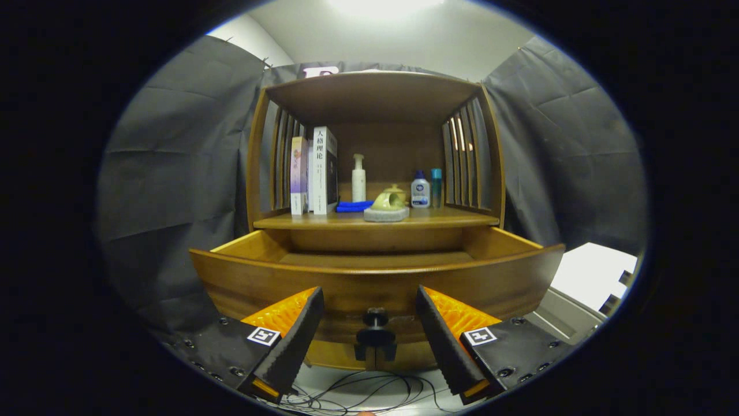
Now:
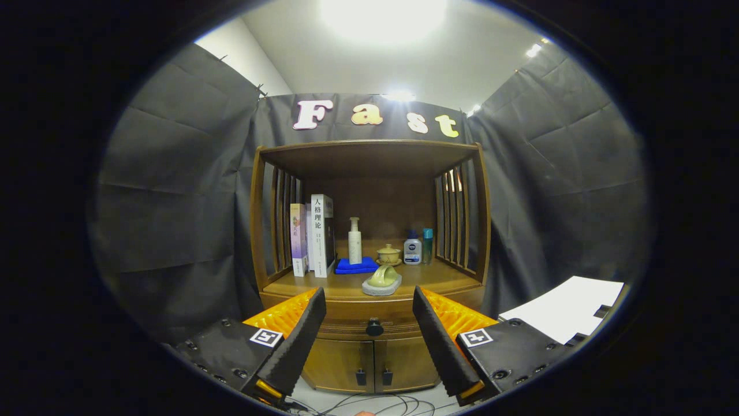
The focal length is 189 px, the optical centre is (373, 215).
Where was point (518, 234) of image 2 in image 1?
[529, 196]
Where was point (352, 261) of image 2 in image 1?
[355, 200]
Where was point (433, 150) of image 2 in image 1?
[438, 86]
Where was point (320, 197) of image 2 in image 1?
[323, 129]
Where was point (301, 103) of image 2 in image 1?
[307, 69]
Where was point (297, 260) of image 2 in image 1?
[295, 195]
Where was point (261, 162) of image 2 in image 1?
[265, 101]
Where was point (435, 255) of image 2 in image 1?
[444, 202]
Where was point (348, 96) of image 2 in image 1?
[353, 63]
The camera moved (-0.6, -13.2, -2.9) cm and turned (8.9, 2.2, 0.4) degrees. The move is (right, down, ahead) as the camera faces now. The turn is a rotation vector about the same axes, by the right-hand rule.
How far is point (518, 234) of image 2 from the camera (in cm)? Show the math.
Same point in image 1: (529, 196)
Lens distortion: too large to triangulate
Depth ≈ 87.9 cm
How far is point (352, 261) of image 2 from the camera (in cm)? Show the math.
Same point in image 1: (355, 200)
Lens distortion: too large to triangulate
Depth ≈ 61.1 cm
